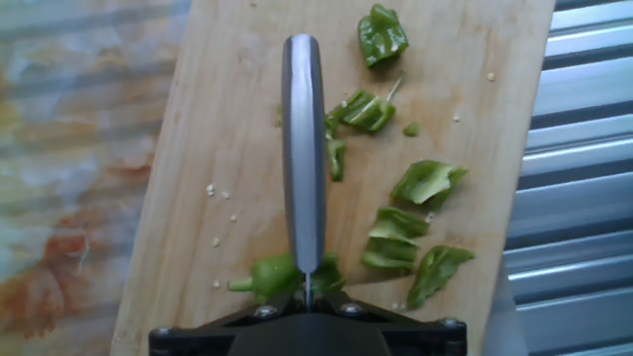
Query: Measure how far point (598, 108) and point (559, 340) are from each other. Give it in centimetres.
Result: About 16 cm, straight-line.
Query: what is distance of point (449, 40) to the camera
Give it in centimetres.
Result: 27 cm.
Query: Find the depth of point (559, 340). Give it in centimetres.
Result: Approximately 31 cm.
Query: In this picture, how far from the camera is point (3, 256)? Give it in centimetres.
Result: Its depth is about 31 cm.
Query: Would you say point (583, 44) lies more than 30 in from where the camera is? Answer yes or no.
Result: No
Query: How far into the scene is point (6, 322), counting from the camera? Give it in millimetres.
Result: Around 307 mm.
